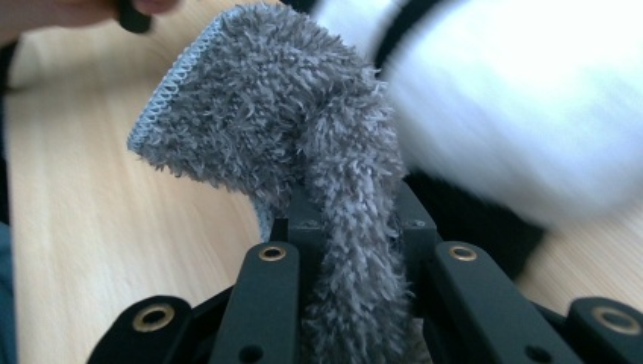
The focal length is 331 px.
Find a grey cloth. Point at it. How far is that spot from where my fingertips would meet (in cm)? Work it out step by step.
Where the fingertips would meet: pixel (346, 200), depth ≈ 11.2 cm
Grey cloth: pixel (304, 151), depth ≈ 9.2 cm
Ahead = object depth − fingertip depth = 9.2 − 11.2 = -2.0 cm
Right of the fingertips ≈ -1.3 cm
Down from the fingertips ≈ -1.5 cm
Straight-line distance = √(ahead² + right² + down²) = √((-2.0)² + (-1.3)² + (-1.5)²) = 2.8 cm
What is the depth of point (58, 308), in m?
0.186
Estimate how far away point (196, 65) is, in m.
0.094
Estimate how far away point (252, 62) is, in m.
0.093
